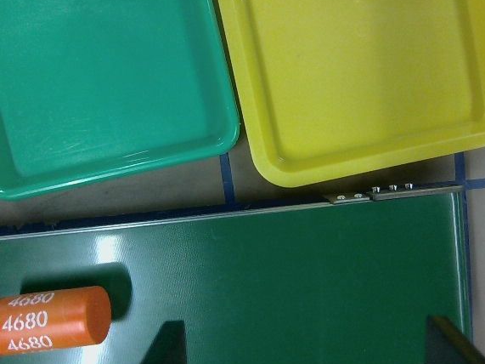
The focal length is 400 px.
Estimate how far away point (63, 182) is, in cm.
37.2
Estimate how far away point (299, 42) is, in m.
0.39
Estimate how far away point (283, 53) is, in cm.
38.7
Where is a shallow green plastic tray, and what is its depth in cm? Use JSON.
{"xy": [115, 88], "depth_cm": 38.7}
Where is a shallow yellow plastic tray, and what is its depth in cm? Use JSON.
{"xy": [363, 76], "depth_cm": 39.1}
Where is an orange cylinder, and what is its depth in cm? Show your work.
Location: (63, 318)
Edge pixels: (50, 291), (57, 348)
Apparent size = sqrt((57 - 50)^2 + (348 - 291)^2) = 57 px
Physical size ≈ 4.6 cm
Depth = focal length * physical size / apparent size = 400 * 4.6 / 57 = 32.3 cm
